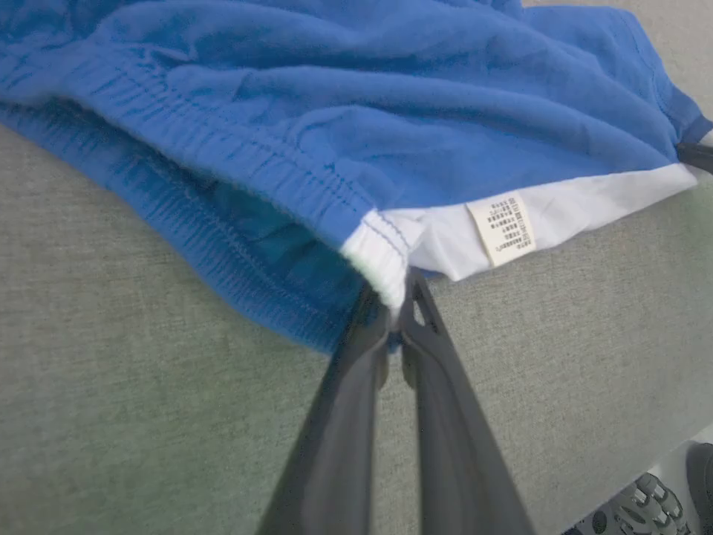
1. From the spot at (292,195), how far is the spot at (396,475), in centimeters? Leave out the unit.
11
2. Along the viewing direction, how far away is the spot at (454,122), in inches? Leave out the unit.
6
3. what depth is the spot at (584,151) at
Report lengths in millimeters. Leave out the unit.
167
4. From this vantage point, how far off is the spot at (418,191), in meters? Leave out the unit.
0.14
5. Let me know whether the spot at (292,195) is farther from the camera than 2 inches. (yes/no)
Yes.
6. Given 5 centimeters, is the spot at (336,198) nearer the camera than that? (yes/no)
No.
